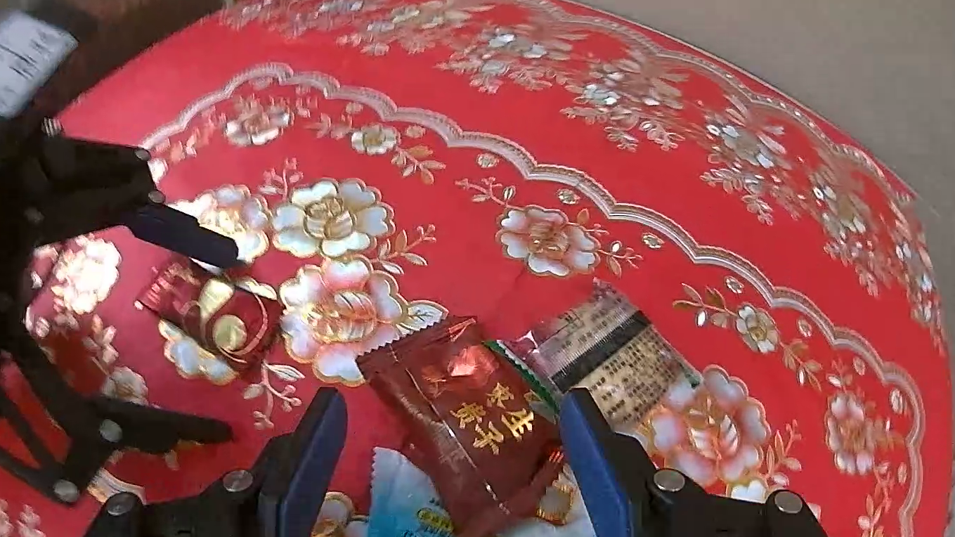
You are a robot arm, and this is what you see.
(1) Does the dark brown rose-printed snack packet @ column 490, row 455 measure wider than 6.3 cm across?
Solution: no
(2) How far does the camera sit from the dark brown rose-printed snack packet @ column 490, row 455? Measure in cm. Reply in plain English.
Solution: The dark brown rose-printed snack packet @ column 490, row 455 sits 12.4 cm from the camera.
